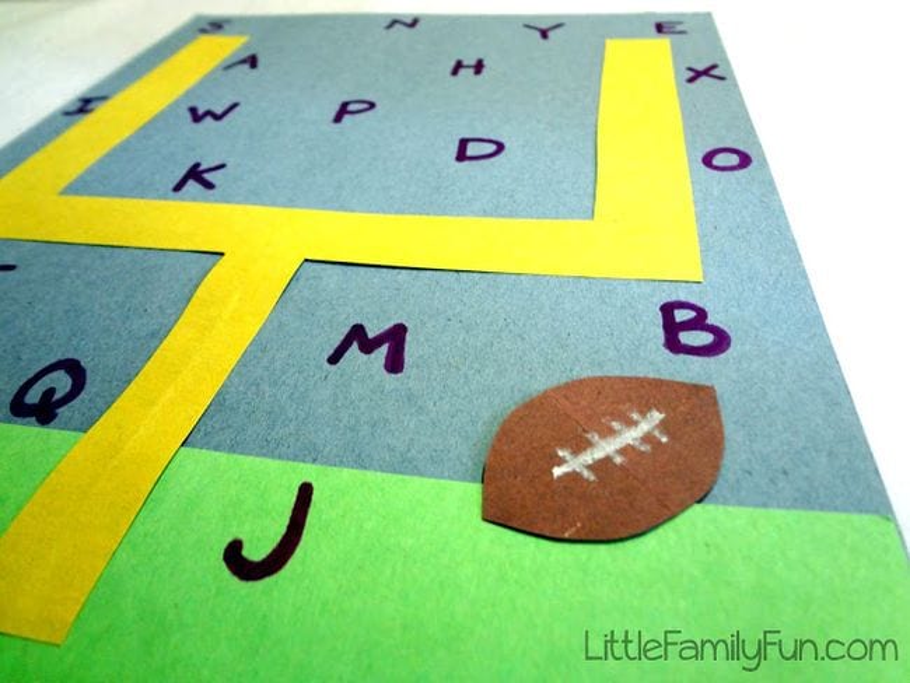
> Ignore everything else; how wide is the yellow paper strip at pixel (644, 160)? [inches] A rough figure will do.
About 1 in across.
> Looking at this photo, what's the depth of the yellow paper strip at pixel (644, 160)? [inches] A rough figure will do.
The yellow paper strip at pixel (644, 160) sits about 9 in away.
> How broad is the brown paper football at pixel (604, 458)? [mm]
31 mm wide.
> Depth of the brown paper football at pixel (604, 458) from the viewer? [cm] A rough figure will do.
It's roughly 17 cm from the lens.
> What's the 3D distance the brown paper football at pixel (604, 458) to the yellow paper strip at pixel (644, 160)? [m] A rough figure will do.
Straight line: 0.10 m.
